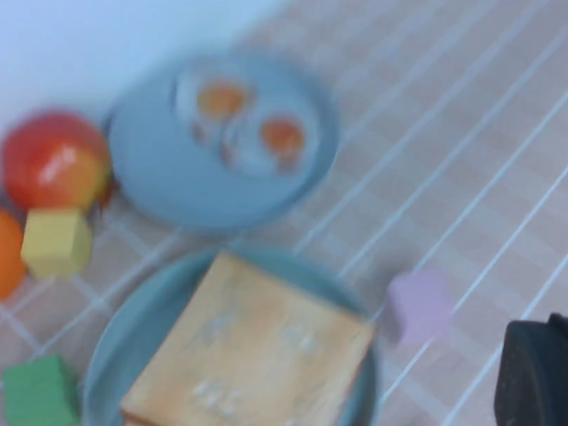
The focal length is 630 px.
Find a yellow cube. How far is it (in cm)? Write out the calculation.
Position in the image: (56, 242)
Opposite edges: (22, 244), (92, 242)
Size in the image = √((92 - 22)² + (244 - 242)²) = 70 px
Actual size ≈ 5.1 cm
Distance = focal length · actual size / size in the image = 630 · 5.1 / 70 = 45.9 cm
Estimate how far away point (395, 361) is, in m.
0.44
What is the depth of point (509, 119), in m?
0.58
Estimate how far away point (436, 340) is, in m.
0.45
